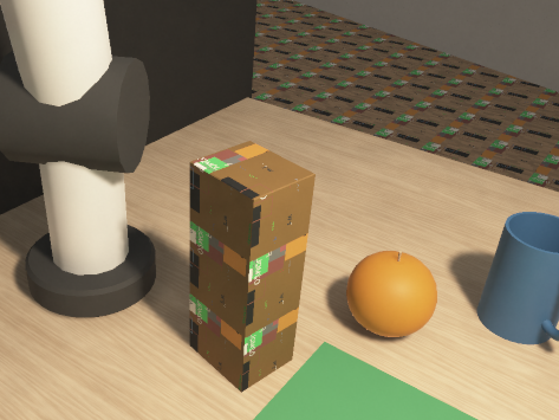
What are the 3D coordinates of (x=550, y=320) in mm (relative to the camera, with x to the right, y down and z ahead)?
(252, 104, 610)

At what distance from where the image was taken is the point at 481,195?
872mm

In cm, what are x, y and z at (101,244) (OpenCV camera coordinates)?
(-17.4, 3.3, 58.7)

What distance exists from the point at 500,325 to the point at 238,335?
0.273m

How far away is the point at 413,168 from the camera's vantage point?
36.51 inches

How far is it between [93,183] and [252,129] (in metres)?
0.485

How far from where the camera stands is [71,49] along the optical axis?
46.8 centimetres

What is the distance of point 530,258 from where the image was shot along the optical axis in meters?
0.578

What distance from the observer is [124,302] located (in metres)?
0.602

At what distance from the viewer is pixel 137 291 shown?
611 millimetres

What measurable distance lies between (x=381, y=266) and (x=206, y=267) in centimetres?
17.1

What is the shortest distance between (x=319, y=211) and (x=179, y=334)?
288mm

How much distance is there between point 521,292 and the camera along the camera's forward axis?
59.6cm

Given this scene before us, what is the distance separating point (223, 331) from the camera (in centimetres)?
52.1

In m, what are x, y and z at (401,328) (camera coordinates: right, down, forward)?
(0.110, 0.108, 0.578)

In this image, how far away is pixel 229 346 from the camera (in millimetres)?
522
